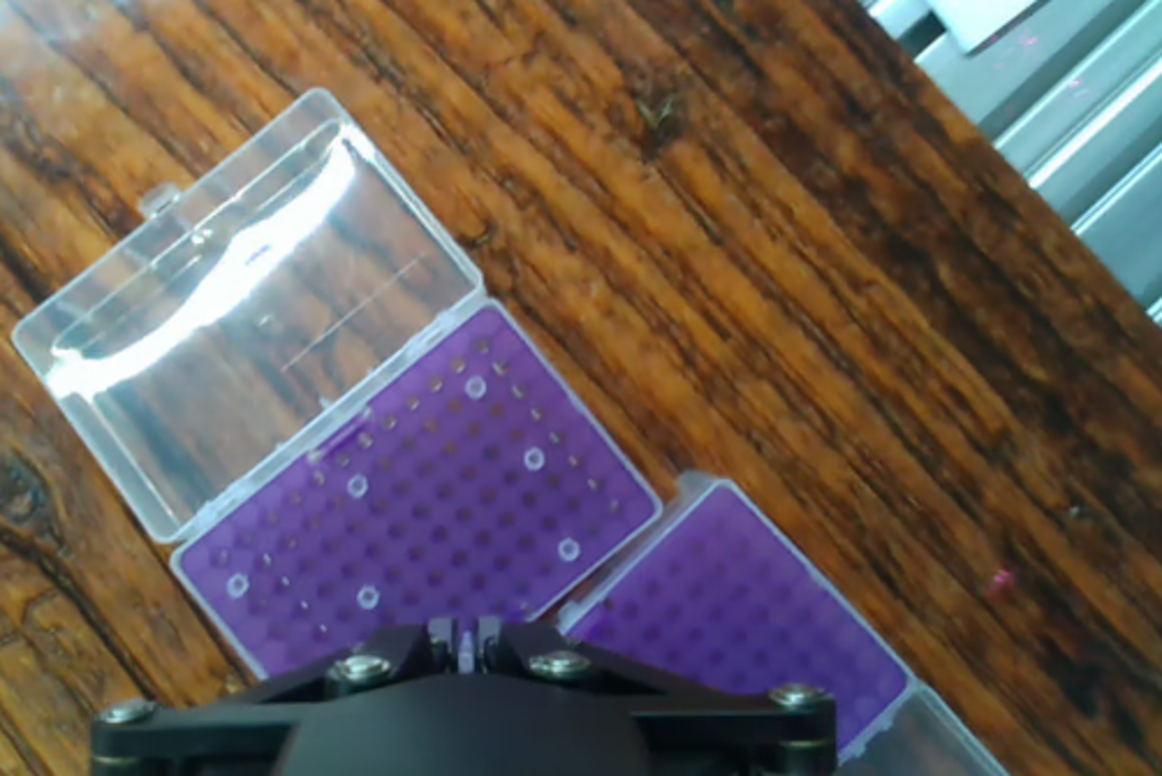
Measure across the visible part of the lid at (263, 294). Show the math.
Physical size ≈ 13.2 cm
Endpoints: (82, 433), (406, 186)
Apparent size = √((406 - 82)² + (433 - 186)²) = 407 px
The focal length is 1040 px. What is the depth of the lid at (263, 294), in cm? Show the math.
Depth = focal length × physical size / apparent size = 1040 × 13.2 / 407 = 33.7 cm
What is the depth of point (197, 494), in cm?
34.7
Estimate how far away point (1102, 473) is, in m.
0.353
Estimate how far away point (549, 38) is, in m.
0.356
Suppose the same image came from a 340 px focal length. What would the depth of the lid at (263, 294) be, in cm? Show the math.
Depth = focal length × physical size / apparent size = 340 × 13.2 / 407 = 11.0 cm
